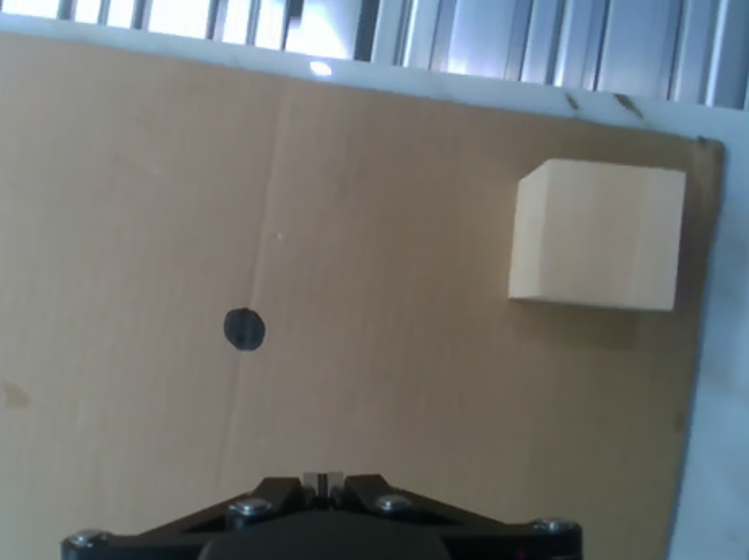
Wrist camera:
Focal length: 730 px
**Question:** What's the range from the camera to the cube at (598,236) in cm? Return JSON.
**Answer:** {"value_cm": 31.5}

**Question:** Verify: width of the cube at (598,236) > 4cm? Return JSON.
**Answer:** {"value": true}

